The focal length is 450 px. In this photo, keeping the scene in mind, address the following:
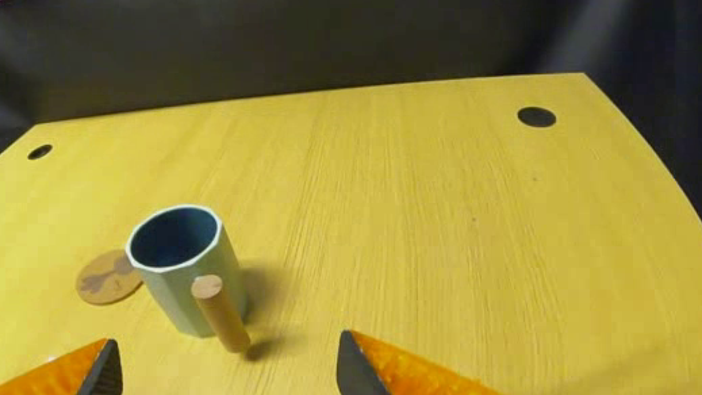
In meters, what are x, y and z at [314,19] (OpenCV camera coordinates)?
(-0.042, -0.303, 0.609)

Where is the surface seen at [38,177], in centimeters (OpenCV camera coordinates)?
(-49.4, -2.8, 56.4)

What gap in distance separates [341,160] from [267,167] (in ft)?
0.298

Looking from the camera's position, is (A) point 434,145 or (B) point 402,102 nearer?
(A) point 434,145

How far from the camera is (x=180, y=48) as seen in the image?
624mm

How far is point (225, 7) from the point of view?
22.92 inches

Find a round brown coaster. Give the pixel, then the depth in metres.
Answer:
(110, 277), 0.380 metres

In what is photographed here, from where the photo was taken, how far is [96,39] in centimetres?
59.2

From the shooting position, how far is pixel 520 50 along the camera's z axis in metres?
0.656

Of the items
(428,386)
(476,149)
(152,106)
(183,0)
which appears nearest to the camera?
(428,386)

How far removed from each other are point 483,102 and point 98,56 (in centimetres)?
63.1

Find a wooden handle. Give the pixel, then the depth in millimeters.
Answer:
[218, 310], 253 millimeters

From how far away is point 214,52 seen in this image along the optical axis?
2.082ft

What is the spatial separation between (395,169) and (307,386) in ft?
0.918

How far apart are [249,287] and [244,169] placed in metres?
0.203

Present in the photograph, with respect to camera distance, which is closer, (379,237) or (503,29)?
(379,237)

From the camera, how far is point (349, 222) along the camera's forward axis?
16.50 inches

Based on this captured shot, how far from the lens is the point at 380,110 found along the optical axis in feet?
1.948

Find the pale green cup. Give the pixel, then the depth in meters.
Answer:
(184, 268), 0.266 meters

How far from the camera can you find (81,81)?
64.5 cm
